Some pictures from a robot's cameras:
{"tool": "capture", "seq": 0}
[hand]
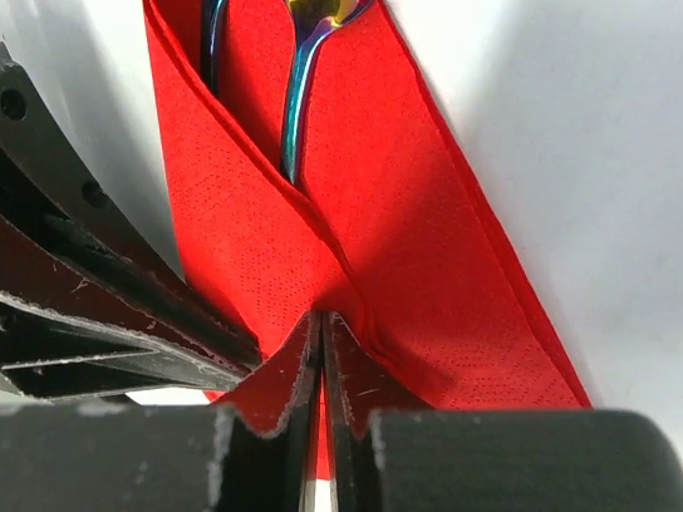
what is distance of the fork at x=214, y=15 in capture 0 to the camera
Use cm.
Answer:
Depth: 10.7 cm.
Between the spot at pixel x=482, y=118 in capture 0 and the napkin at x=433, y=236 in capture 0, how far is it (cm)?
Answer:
2.8 cm or so.
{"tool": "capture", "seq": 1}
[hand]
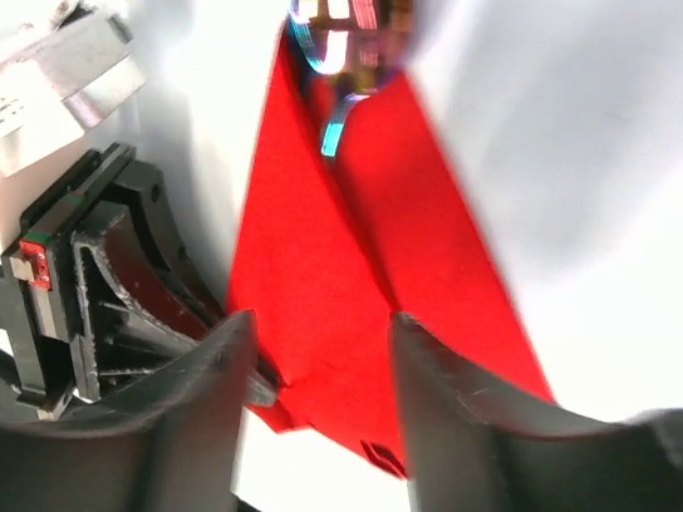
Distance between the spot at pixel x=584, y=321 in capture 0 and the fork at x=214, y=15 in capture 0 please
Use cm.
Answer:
About 10.5 cm, straight-line.
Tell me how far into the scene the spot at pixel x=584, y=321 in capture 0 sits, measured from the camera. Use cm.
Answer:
The depth is 10.7 cm.
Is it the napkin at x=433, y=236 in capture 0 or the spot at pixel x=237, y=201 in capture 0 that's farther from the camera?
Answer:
That would be the spot at pixel x=237, y=201 in capture 0.
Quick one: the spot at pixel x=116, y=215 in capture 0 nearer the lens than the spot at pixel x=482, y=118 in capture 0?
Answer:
no
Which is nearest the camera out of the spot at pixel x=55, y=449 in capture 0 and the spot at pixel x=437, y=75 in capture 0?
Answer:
The spot at pixel x=55, y=449 in capture 0, I think.
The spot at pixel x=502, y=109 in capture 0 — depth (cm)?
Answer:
Somewhere near 9.2 cm.
